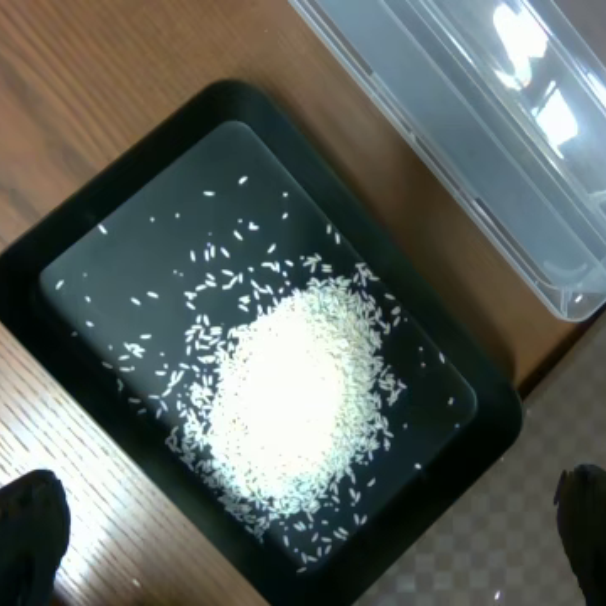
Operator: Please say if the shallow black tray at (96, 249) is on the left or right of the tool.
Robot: left
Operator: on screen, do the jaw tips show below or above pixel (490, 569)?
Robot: above
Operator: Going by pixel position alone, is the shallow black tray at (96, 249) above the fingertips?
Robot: yes
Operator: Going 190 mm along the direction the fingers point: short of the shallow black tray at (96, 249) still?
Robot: yes
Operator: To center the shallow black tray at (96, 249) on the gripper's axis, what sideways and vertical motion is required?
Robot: 126 mm left, then 42 mm down
